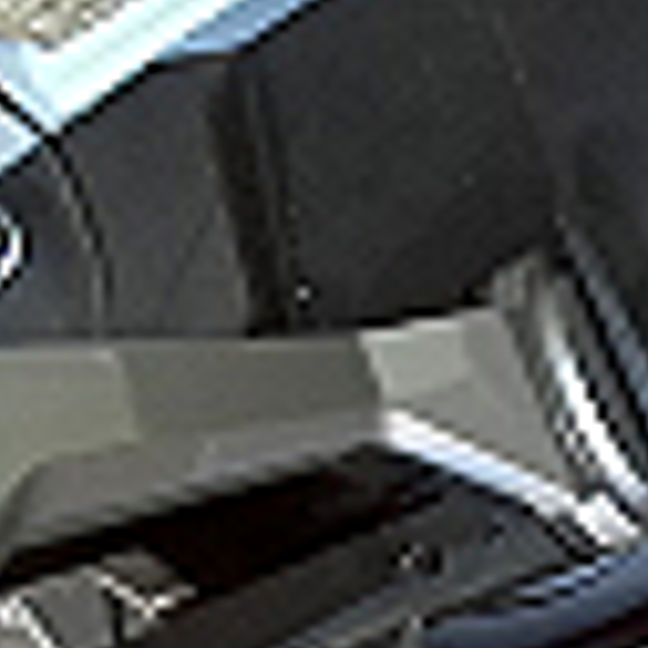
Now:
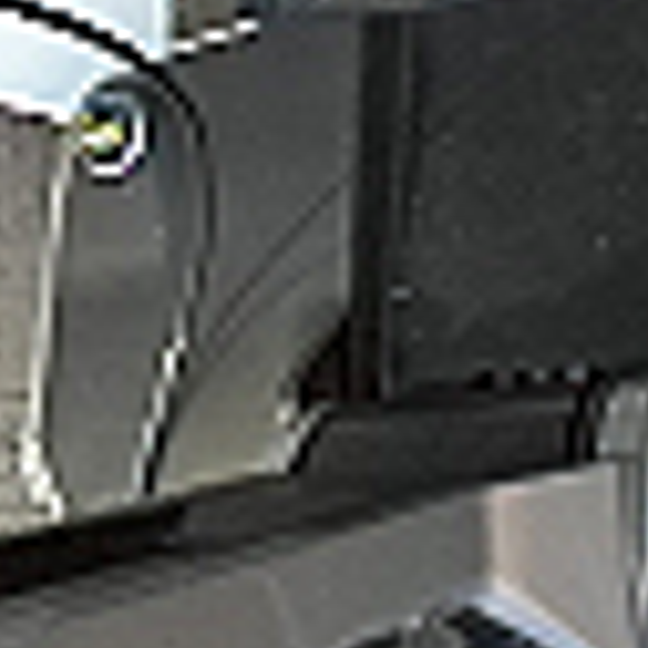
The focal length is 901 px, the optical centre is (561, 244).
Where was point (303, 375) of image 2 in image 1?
hidden
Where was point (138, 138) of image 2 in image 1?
[13, 240]
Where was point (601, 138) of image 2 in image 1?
[441, 90]
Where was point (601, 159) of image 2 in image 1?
[446, 108]
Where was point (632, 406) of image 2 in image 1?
[511, 277]
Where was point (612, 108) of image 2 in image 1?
[442, 61]
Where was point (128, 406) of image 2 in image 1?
hidden
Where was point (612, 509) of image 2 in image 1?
[504, 351]
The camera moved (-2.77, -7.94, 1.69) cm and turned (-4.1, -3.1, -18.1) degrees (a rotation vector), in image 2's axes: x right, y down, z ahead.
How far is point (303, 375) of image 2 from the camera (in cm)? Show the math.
In image 1: hidden, so can't triangulate
Depth by eye ≈ 47.7 cm
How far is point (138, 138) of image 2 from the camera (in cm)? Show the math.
In image 1: (13, 240)
Lens distortion: small
Without the rotation = (13, 240) rotated by (4.1, 3.1, 18.1) degrees = (110, 18)
Disparity in y = 18 − 138 = -120 px
Pixels from centre = 18 − 244 = -226 px
Depth = (focal length × move down − pixels from centre × move ahead) / disparity = (901 × (-7.94) − (-226) × 1.69) / (-120) = (-7153.94 − (-381.94)) / (-120) = -6772 / (-120) = 56.4 cm
